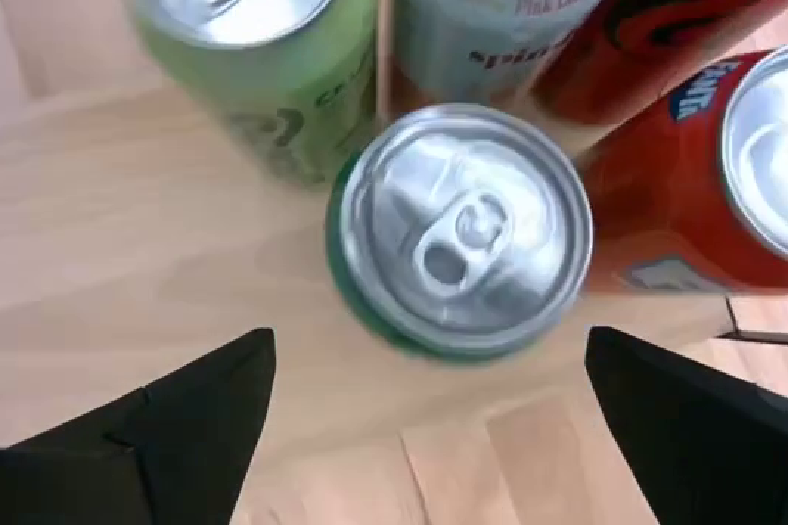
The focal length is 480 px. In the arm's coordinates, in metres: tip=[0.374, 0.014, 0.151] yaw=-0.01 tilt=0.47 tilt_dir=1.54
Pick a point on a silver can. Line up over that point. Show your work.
Silver can: at (459, 224)
Where the gripper would land: (438, 344)
Error right in the image ≈ 0.004 m
Error up in the image ≈ 0.025 m
Image right, in the arm's axes = (cos(yaw), sin(yaw)) = (cos(-0.01), sin(-0.01)) = (1.000, -0.010)
Image up, in the arm's axes = (-sin(yaw), cos(yaw)) = (0.010, 1.000)
Move = error right × image right + error up × image up = 0.004 × (1.000, -0.010) + 0.025 × (0.010, 1.000) = (0.004, 0.025) m
New position = tip + move = (0.374, 0.014) + (0.004, 0.025) = (0.378, 0.039) m
Length of the move = √(0.004² + 0.025²) = 0.025 m
Lined up already (within 0.02 m)? 0.025 ≥ 0.02, so no
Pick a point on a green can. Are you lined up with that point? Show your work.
Green can: at (269, 53)
Where the gripper would land: (438, 344)
Error right in the image ≈ -0.041 m
Error up in the image ≈ 0.070 m
Image right, in the arm's axes = (cos(yaw), sin(yaw)) = (cos(-0.01), sin(-0.01)) = (1.000, -0.010)
Image up, in the arm's axes = (-sin(yaw), cos(yaw)) = (0.010, 1.000)
Move = error right × image right + error up × image up = -0.041 × (1.000, -0.010) + 0.070 × (0.010, 1.000) = (-0.040, 0.070) m
New position = tip + move = (0.374, 0.014) + (-0.040, 0.070) = (0.334, 0.084) m
Length of the move = √((-0.040)² + 0.070²) = 0.081 m
Lined up (within 0.02 m)? 0.081 ≥ 0.02, so no
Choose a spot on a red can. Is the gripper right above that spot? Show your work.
Red can: at (725, 179)
Where the gripper would land: (438, 344)
Error right in the image ≈ 0.066 m
Error up in the image ≈ 0.038 m
Image right, in the arm's axes = (cos(yaw), sin(yaw)) = (cos(-0.01), sin(-0.01)) = (1.000, -0.010)
Image up, in the arm's axes = (-sin(yaw), cos(yaw)) = (0.010, 1.000)
Move = error right × image right + error up × image up = 0.066 × (1.000, -0.010) + 0.038 × (0.010, 1.000) = (0.066, 0.037) m
New position = tip + move = (0.374, 0.014) + (0.066, 0.037) = (0.440, 0.051) m
Length of the move = √(0.066² + 0.037²) = 0.076 m
Lined up (within 0.02 m)? 0.076 ≥ 0.02, so no
